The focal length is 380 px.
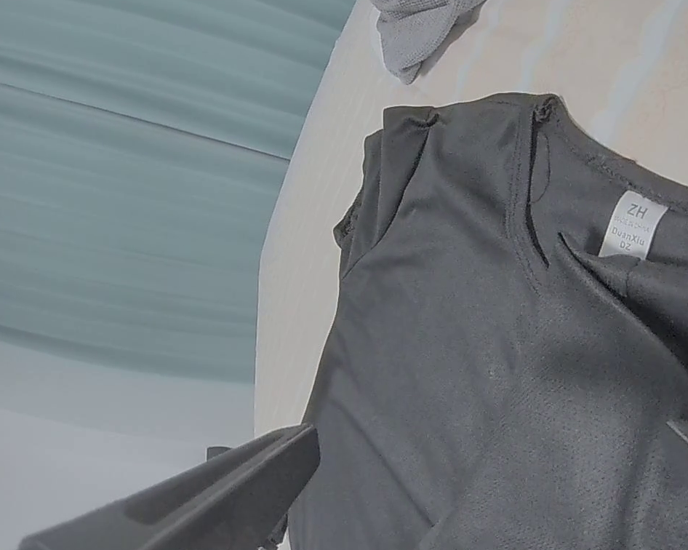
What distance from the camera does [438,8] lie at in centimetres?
27.1

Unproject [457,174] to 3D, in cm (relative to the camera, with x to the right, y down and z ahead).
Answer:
(6.7, -6.2, 21.7)

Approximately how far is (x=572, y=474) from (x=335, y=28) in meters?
1.593

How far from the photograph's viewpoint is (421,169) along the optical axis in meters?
0.270

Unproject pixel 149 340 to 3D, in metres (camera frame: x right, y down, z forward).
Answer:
(-1.217, 0.399, 2.356)

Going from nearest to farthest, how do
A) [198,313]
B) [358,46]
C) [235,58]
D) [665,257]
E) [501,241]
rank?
[665,257]
[501,241]
[358,46]
[235,58]
[198,313]

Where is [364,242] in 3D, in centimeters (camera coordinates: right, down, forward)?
(1.8, -2.8, 34.0)

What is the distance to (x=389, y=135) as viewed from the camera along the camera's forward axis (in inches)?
11.67

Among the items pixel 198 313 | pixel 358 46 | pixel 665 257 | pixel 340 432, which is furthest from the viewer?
pixel 198 313

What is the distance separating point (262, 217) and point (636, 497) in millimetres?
1873

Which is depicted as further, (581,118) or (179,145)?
(179,145)

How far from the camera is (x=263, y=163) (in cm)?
168.0

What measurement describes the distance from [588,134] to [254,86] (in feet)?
5.151

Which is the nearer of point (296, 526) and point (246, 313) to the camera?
point (296, 526)

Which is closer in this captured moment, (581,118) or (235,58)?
(581,118)

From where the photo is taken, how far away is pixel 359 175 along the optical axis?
17.82 inches

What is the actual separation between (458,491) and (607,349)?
0.125 meters

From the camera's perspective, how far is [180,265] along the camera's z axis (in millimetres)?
2017

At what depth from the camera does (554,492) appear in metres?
0.110

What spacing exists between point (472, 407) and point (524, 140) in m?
0.138

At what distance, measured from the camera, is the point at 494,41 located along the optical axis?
0.217 meters

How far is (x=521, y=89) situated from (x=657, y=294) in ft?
0.502

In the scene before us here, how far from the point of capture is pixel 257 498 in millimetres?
77
